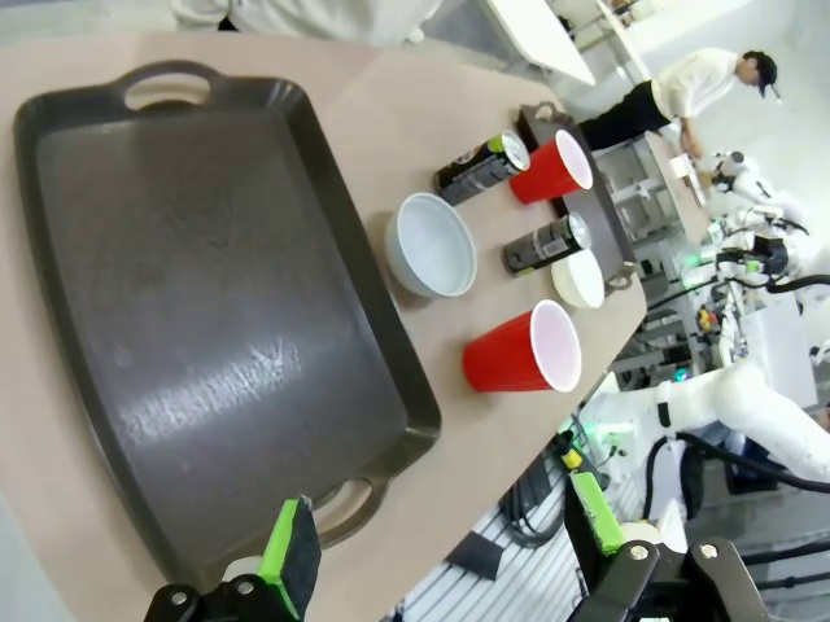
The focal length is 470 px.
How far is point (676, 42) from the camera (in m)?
2.77
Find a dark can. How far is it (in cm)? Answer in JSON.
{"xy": [502, 156], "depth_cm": 51.5}
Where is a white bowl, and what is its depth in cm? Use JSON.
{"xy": [431, 249], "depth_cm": 51.9}
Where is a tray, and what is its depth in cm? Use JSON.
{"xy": [247, 369], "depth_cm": 36.2}
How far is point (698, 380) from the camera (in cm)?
89.4
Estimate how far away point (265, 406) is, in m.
0.37
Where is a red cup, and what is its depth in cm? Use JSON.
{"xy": [560, 171], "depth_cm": 65.0}
